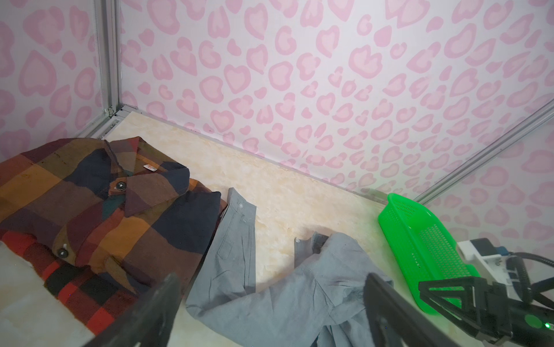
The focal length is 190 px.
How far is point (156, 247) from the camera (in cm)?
26.2
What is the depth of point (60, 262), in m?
0.25
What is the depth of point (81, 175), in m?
0.29
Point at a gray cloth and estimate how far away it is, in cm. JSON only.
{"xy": [310, 307], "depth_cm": 37.0}
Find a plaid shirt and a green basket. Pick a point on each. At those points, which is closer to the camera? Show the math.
Plaid shirt: pixel (108, 203), depth ≈ 26.9 cm
Green basket: pixel (431, 239), depth ≈ 72.9 cm
Comparison: 26.9 < 72.9
Answer: plaid shirt
